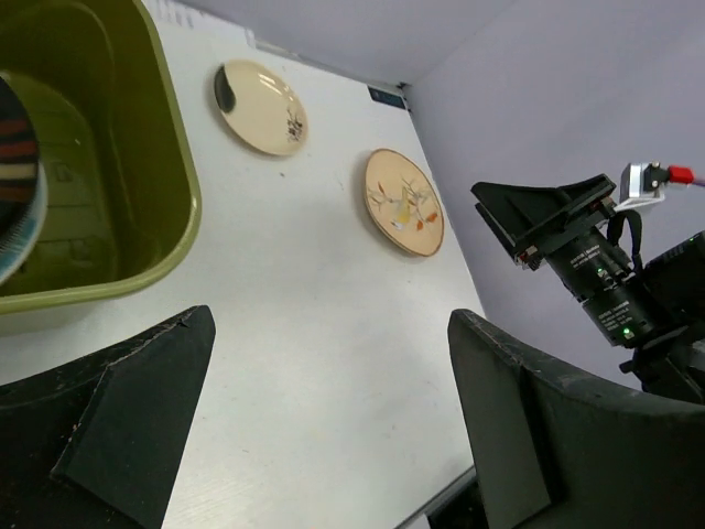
Can you measure pixel column 416, row 204 to pixel column 427, row 344 in cm?
Answer: Approximately 25.7 cm.
Pixel column 446, row 20 to pixel column 435, row 58, how far in cm?
Answer: Roughly 10.6 cm in a straight line.
How far away does pixel column 324, row 140 sit from the point where this was shot in cm?
Answer: The camera is 69.0 cm from pixel column 324, row 140.
